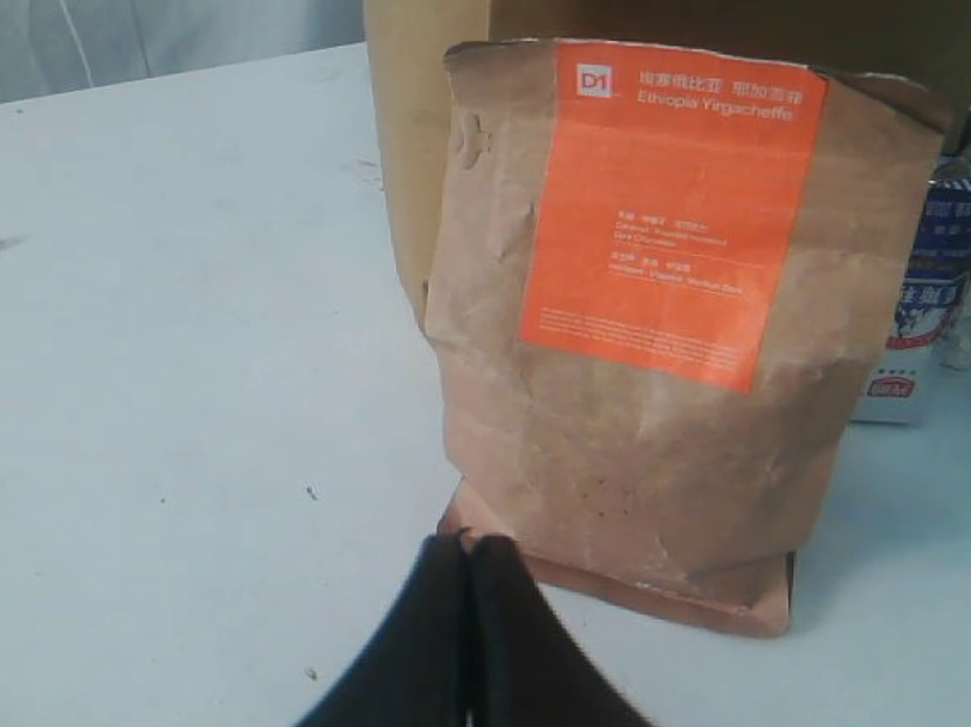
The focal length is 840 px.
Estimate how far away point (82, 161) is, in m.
0.562
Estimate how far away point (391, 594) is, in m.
0.281
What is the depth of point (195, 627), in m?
0.273
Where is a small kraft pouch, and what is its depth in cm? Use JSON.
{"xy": [649, 342], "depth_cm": 22.5}
